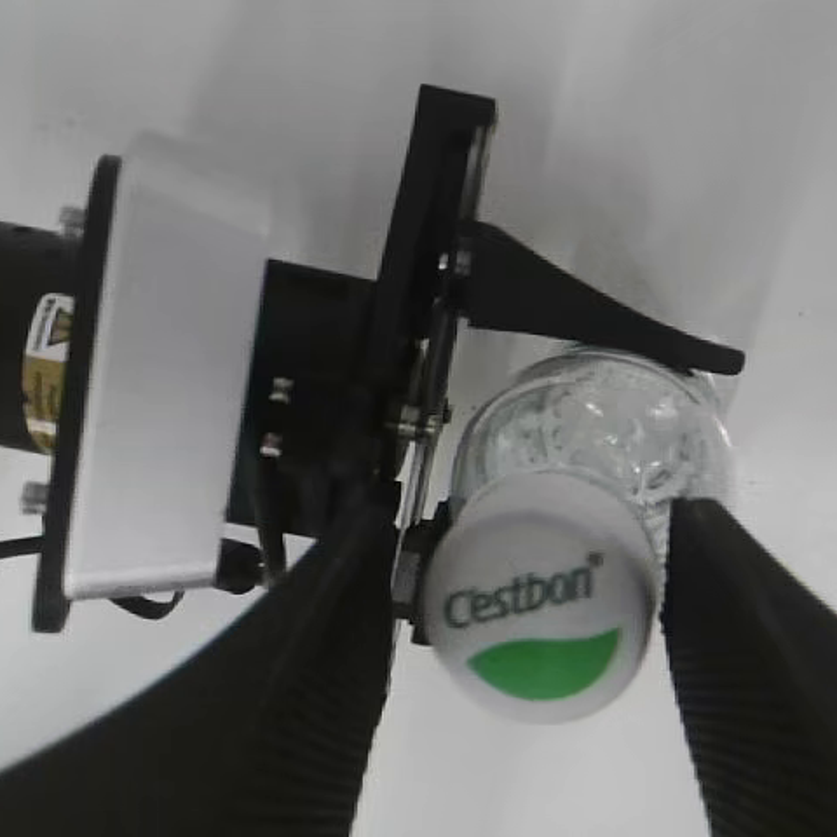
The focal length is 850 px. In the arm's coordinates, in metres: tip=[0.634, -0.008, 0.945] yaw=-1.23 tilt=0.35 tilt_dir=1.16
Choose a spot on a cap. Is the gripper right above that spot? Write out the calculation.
Cap: pixel (537, 602)
Where the gripper would land: (529, 566)
Gap right in the picture ≈ 0.004 m
Gap up in the picture ≈ 0.001 m
Picture right, in the arm's axes = (cos(yaw), sin(yaw)) = (cos(-1.23), sin(-1.23)) = (0.334, -0.942)
Picture up, in the arm's axes = (-sin(yaw), cos(yaw)) = (0.942, 0.334)
Move = gap right × picture right + gap up × picture up = 0.004 × (0.334, -0.942) + 0.001 × (0.942, 0.334) = (0.002, -0.003) m
Target = tip + move = (0.634, -0.008) + (0.002, -0.003) = (0.636, -0.011) m
Distance to move = √(0.002² + (-0.003)²) = 0.004 m
Lined up (within 0.02 m)? 0.004 < 0.02, so yes
